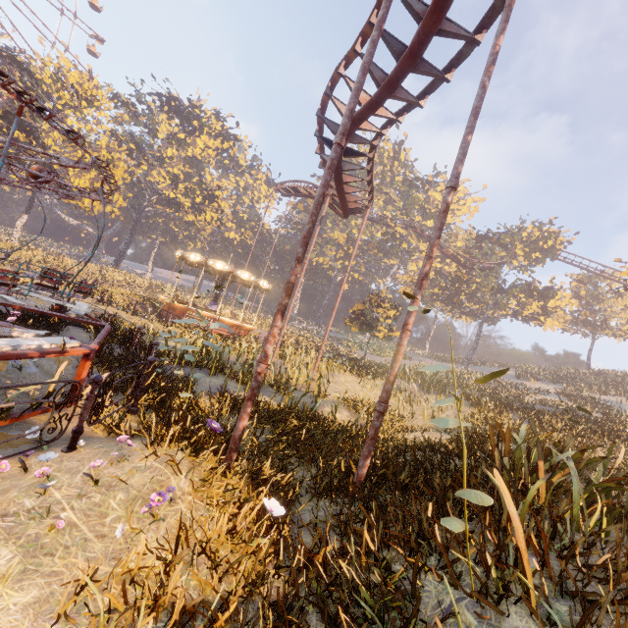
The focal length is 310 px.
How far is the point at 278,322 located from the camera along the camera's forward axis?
200 inches

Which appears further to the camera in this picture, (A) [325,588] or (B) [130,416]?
(B) [130,416]

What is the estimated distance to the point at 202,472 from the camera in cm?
442

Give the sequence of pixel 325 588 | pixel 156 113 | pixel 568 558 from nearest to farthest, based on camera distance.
pixel 568 558
pixel 325 588
pixel 156 113

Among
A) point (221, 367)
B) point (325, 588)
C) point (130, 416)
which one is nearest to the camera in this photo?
point (325, 588)

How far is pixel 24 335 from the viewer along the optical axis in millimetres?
5031

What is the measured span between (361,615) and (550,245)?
4575 centimetres

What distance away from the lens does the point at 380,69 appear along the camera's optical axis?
7.83 m

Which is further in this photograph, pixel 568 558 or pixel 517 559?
pixel 517 559

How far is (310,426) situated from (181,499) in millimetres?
4597

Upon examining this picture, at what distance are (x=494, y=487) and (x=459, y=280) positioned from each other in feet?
131

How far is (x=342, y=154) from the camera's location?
11070 mm

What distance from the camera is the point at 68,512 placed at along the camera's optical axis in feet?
10.5

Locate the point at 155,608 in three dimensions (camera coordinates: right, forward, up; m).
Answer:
(-1.30, 2.57, -2.41)

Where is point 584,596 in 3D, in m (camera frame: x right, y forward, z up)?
(2.00, 2.33, -2.09)

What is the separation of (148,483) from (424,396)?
16640 millimetres

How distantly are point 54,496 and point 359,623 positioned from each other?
10.7ft

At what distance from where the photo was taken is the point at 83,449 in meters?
4.22

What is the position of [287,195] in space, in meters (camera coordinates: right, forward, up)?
(-2.59, 31.28, 11.78)

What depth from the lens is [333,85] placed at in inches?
371

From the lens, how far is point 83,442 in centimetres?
418

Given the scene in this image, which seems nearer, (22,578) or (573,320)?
(22,578)

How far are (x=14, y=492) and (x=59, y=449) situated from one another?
82cm
